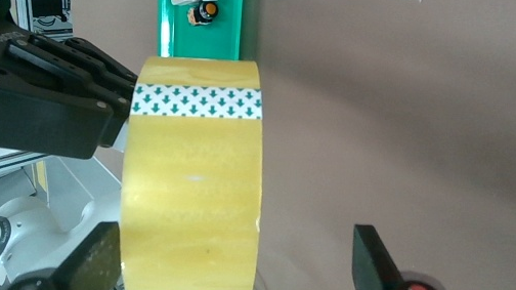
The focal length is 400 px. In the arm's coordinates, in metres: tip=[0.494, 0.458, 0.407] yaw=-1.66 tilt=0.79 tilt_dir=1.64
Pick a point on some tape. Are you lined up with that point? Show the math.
Tape: at (194, 191)
Going straight down, the gripper lands at: (240, 233)
Offset right in the picture ≈ -0.008 m
Offset up in the picture ≈ 0.022 m
Picture right, in the arm's axes = (cos(yaw), sin(yaw)) = (cos(-1.66), sin(-1.66)) = (-0.089, -0.996)
Picture up, in the arm's axes = (-sin(yaw), cos(yaw)) = (0.996, -0.089)
Move = offset right * picture right + offset up * picture up = -0.008 * (-0.089, -0.996) + 0.022 * (0.996, -0.089) = (0.023, 0.006) m
New position = tip + move = (0.494, 0.458) + (0.023, 0.006) = (0.517, 0.464) m
Distance to move = sqrt(0.023^2 + 0.006^2) = 0.024 m
Lined up (within 0.02 m)? 0.024 >= 0.02, so no
